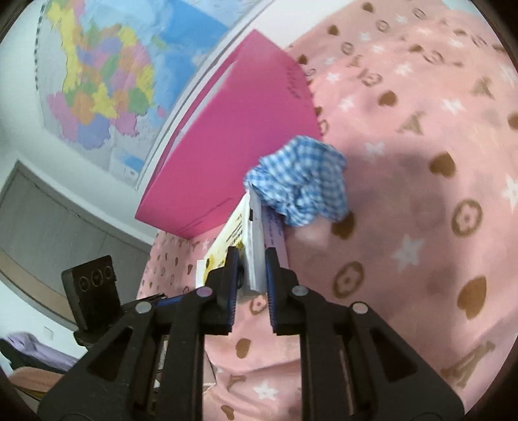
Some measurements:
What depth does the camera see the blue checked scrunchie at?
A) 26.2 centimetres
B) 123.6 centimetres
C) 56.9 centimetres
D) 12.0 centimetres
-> D)
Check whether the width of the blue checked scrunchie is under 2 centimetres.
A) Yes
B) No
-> B)
